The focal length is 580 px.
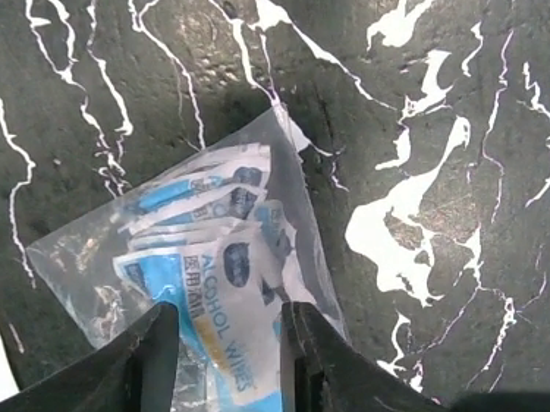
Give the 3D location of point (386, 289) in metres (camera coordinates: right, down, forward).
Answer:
(0.035, 0.026, 0.181)

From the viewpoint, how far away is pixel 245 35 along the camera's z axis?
6.26 inches

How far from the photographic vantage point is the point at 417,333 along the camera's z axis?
185 mm

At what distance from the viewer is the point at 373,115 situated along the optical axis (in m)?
0.164

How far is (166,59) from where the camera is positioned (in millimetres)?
162

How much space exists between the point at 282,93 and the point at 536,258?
9.1 cm

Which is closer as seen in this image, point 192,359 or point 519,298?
point 192,359

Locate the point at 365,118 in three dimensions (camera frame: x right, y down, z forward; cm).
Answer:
(2.5, -2.4, 16.4)

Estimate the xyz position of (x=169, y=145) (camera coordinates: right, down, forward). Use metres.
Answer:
(-0.031, -0.017, 0.170)

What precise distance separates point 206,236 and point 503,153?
0.287 feet

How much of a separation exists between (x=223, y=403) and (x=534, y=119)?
117 millimetres

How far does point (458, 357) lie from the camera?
0.614 ft

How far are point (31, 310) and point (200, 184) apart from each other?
0.084m

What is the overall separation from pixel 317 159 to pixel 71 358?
0.109 meters

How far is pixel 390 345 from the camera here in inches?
7.36

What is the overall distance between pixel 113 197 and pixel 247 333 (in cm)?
6.1

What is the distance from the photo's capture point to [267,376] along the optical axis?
156 millimetres

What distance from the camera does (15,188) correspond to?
176 mm

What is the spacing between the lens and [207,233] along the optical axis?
14.5 centimetres

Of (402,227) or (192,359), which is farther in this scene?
(402,227)
